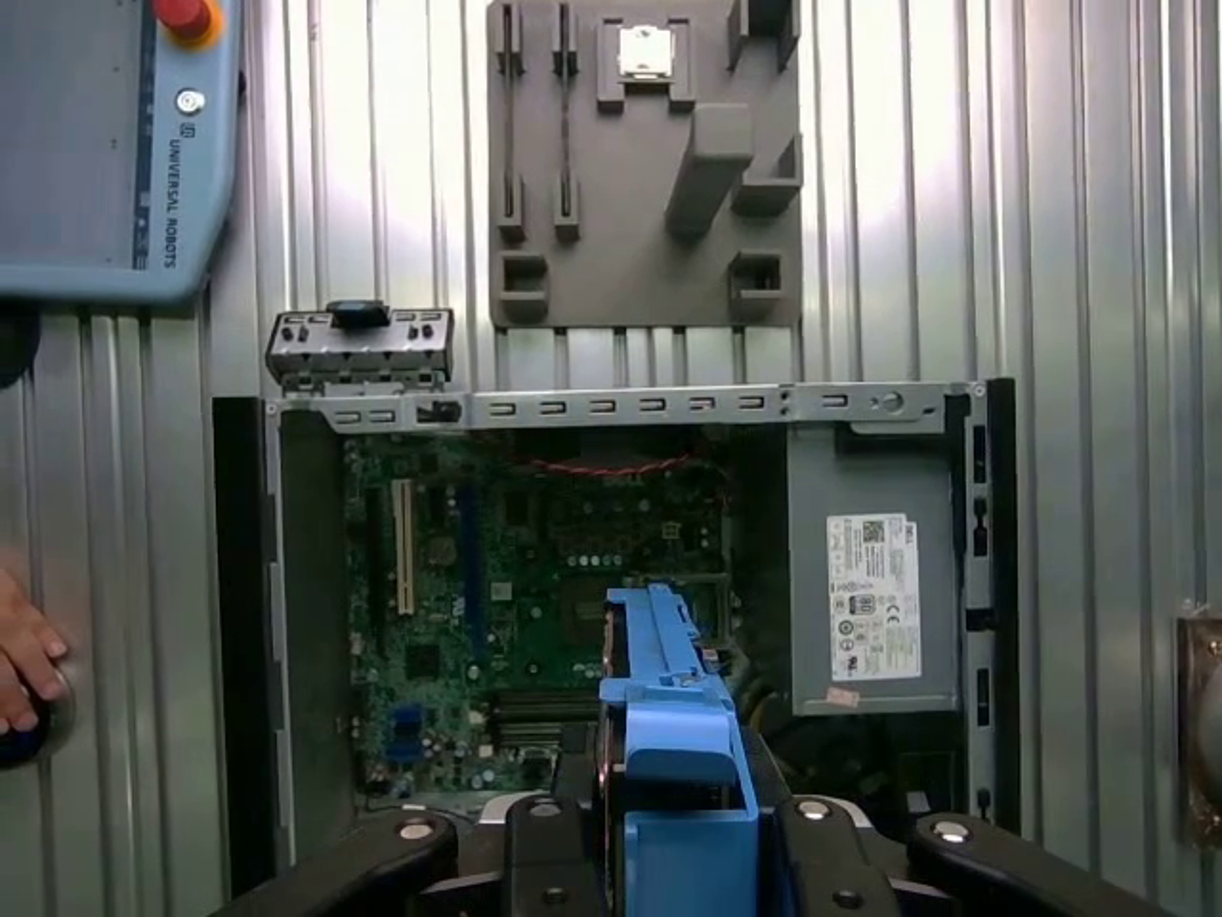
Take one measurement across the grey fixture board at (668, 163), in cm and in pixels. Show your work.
True span ≈ 19.9 cm
Endpoints: (491, 163), (800, 163)
Span in pixels = 800 − 491 = 309 px
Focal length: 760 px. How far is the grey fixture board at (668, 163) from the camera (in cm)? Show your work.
Distance = focal length × true span ÷ span in pixels = 760 × 19.9 ÷ 309 = 48.9 cm
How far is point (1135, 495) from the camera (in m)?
0.514
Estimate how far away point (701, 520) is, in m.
0.490
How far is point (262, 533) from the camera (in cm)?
33.4
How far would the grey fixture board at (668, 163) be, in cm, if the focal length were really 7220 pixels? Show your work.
Distance = focal length × true span ÷ span in pixels = 7220 × 19.9 ÷ 309 = 465.0 cm
